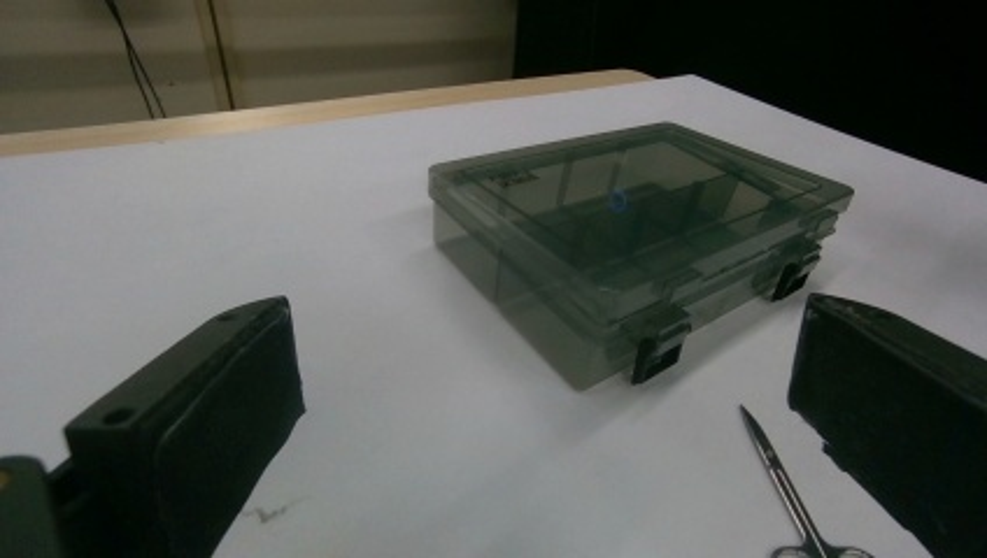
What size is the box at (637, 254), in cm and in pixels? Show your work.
Real size ≈ 19.8 cm
Edge pixels: (476, 284), (833, 219)
Size in the image = √((833 − 476)² + (284 − 219)²) = 363 px
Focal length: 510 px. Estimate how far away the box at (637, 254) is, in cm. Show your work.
Depth = focal length × real size ÷ size in the image = 510 × 19.8 ÷ 363 = 27.8 cm
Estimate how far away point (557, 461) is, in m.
0.190
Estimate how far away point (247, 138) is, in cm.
36.5
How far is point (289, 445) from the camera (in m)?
0.182
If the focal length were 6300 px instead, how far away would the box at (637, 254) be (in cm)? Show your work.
Depth = focal length × real size ÷ size in the image = 6300 × 19.8 ÷ 363 = 343.6 cm
